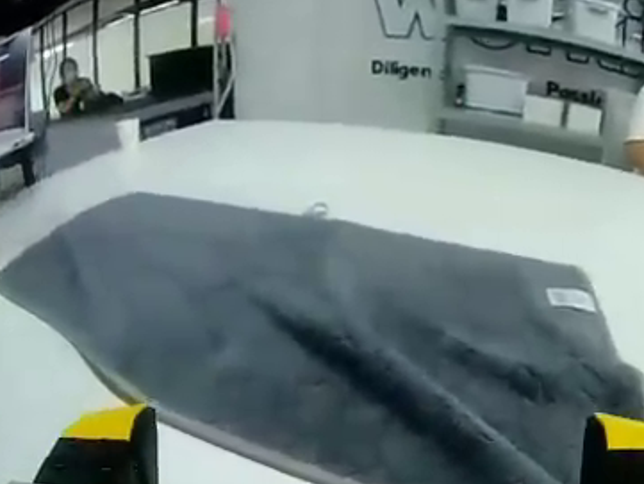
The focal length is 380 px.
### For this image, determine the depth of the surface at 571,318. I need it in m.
Its depth is about 0.288 m.

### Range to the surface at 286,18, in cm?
That's 257.0 cm.

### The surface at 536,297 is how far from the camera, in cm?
Roughly 32.2 cm from the viewpoint.

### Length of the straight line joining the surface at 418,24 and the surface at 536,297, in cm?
Close to 263.4 cm.

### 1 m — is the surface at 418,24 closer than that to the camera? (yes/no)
No

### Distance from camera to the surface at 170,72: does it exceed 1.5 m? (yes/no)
Yes

